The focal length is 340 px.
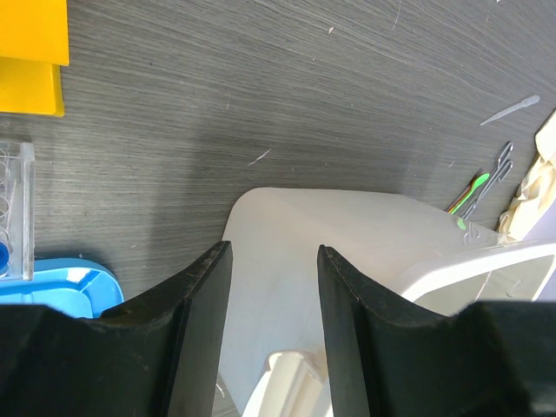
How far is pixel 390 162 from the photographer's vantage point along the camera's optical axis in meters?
0.414

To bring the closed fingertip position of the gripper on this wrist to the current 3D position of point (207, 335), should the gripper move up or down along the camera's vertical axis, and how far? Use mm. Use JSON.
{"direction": "down", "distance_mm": 19}

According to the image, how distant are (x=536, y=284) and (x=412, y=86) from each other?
0.254 meters

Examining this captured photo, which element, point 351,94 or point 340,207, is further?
point 351,94

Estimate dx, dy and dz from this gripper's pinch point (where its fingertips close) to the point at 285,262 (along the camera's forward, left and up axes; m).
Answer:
(0.086, -0.007, -0.020)

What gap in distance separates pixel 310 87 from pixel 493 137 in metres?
0.405

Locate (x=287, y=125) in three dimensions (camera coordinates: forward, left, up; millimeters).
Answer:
(303, -8, 75)

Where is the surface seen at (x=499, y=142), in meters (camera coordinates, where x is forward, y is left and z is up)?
(0.567, -0.373, 0.114)

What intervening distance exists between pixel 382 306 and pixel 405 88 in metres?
0.351

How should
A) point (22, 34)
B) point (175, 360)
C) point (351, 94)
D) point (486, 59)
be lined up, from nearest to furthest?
1. point (175, 360)
2. point (22, 34)
3. point (351, 94)
4. point (486, 59)

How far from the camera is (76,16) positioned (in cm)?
18.8

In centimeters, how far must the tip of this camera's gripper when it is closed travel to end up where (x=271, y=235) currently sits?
10.5

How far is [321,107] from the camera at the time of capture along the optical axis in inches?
12.48

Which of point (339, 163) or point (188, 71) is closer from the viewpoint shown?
point (188, 71)

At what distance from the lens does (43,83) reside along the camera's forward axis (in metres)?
0.180

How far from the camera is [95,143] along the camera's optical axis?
0.221m

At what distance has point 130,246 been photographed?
0.874 feet

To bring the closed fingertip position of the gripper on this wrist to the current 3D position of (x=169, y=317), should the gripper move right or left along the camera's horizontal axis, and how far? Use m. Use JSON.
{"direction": "left", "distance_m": 0.019}

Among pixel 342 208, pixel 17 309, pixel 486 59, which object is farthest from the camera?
pixel 486 59

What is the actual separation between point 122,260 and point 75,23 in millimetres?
165

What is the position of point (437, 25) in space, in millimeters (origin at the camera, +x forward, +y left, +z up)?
(359, -169, 196)

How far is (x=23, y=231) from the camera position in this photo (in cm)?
19.5

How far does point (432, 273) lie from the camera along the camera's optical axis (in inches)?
6.83

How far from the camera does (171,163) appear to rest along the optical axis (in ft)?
0.843

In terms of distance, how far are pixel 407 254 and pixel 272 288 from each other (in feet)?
0.309

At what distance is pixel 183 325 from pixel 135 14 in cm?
20.5

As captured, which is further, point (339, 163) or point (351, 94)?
point (339, 163)
